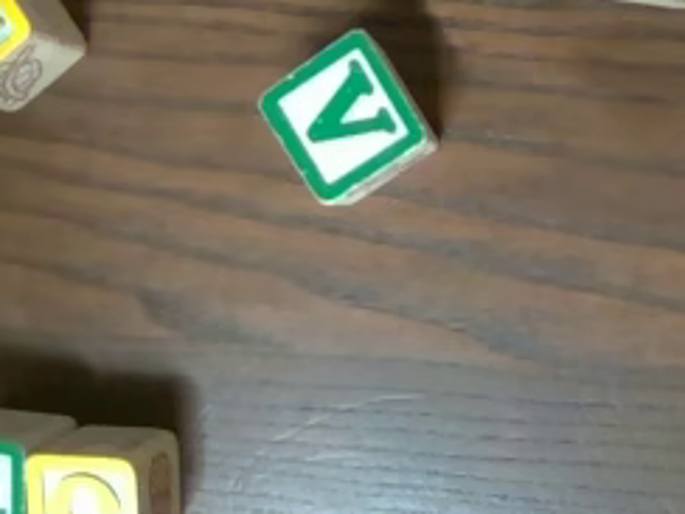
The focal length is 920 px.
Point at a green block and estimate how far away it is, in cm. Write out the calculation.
Location: (338, 110)
Edges: (309, 61), (383, 180)
Size in pixels = sqrt((383 - 309)^2 + (180 - 61)^2) = 140 px
Physical size: about 3.2 cm
Distance = focal length * physical size / size in pixels = 920 * 3.2 / 140 = 21.0 cm
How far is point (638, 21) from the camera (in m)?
0.223
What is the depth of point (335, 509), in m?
0.256
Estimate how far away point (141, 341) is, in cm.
25.7
